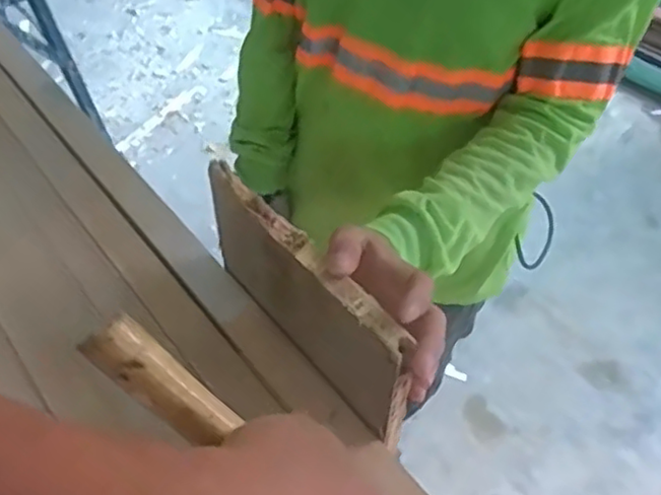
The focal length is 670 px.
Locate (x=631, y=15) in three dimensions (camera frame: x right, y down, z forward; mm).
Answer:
(272, -210, 609)

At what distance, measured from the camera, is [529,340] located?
5.175 feet

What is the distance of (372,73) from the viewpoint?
0.676 meters

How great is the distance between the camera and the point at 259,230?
0.517m

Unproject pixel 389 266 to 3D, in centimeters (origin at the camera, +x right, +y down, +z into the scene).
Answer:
(4.2, 1.4, 48.0)

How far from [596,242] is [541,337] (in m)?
0.427

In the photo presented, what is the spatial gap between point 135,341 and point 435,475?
3.967 feet

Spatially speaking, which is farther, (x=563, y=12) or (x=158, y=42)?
(x=158, y=42)

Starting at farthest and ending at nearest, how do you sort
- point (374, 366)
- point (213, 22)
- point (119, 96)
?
point (213, 22) → point (119, 96) → point (374, 366)

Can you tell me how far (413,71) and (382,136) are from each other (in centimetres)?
8.9

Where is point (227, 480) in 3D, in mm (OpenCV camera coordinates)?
(-40, 92, 261)

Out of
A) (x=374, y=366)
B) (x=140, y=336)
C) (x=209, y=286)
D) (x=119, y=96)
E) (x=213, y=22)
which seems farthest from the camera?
(x=213, y=22)

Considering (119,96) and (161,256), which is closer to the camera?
(161,256)

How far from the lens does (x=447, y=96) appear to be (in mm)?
661

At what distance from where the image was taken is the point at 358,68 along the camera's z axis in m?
0.681

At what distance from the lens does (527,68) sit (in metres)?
0.651

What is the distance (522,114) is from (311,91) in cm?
24.1

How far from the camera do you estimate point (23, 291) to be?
0.606 metres

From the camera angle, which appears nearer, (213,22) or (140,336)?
(140,336)

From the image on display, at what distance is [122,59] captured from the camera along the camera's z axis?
2.350 m

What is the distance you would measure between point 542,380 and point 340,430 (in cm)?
109.9

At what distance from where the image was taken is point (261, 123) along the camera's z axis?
0.826m

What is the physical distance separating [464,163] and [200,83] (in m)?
1.792
